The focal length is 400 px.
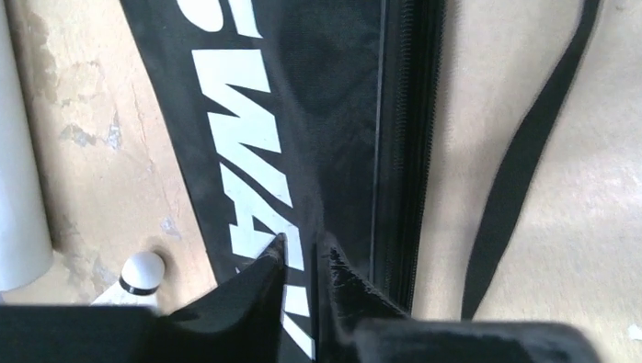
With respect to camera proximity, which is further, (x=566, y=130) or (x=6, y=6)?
(x=6, y=6)

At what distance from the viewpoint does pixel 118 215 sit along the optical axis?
288mm

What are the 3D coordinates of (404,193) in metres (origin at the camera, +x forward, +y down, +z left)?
(0.160, 0.005, -0.034)

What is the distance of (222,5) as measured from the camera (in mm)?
162

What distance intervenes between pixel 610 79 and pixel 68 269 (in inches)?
16.19

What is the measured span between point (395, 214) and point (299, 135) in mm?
52

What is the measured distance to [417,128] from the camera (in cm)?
15.2

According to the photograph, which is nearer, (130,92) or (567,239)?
(567,239)

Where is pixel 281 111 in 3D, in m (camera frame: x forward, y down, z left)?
(0.168, -0.030, 0.016)

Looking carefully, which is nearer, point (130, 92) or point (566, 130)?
point (566, 130)

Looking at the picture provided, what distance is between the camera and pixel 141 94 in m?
0.232

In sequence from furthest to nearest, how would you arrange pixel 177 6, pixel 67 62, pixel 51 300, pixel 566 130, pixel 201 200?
pixel 51 300
pixel 67 62
pixel 201 200
pixel 177 6
pixel 566 130

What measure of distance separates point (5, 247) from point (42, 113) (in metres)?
0.102

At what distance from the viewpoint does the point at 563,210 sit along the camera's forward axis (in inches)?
5.81

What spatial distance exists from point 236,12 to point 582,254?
0.547 ft

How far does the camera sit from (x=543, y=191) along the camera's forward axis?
14.8 centimetres

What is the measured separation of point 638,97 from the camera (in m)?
0.124

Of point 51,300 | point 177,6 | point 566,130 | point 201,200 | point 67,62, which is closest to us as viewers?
point 566,130

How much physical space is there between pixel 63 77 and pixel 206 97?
138 millimetres

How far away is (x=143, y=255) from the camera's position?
0.281 metres

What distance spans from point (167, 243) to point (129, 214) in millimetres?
37

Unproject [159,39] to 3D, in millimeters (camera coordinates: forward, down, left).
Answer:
(189, -68, 77)

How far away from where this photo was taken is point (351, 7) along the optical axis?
5.41 inches
